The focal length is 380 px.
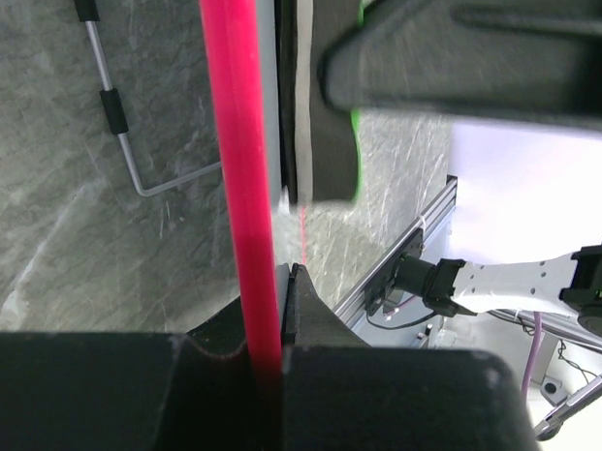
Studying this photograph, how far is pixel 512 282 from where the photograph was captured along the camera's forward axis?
0.463m

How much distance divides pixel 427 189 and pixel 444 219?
0.159 m

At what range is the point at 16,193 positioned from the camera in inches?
8.23

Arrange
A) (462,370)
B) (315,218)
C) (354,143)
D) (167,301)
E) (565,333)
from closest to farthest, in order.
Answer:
(462,370) → (354,143) → (167,301) → (315,218) → (565,333)

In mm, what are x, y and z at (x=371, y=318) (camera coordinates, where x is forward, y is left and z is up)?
(662, -124, -163)

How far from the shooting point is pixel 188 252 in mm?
315

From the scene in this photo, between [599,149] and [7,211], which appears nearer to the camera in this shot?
[7,211]

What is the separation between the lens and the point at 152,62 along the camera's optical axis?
24.8 cm

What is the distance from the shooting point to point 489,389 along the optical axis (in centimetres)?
3.0

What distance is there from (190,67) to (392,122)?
1.103 feet

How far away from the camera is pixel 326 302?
0.526m

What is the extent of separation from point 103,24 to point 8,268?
152 mm

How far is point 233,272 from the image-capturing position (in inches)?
14.32

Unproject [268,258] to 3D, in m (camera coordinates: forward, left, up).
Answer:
(0.064, 0.005, -0.006)

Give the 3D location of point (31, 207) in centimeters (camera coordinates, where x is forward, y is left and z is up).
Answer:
(21.6, 15.5, 1.0)

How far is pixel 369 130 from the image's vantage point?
490 mm

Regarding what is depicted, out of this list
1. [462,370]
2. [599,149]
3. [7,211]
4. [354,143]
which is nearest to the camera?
[462,370]

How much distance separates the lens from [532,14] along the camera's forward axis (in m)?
0.092

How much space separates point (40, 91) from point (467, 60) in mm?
217

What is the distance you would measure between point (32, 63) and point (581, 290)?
472 millimetres

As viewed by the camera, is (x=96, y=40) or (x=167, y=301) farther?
(x=167, y=301)

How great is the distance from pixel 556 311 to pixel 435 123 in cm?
37.7

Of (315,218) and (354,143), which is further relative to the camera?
(315,218)
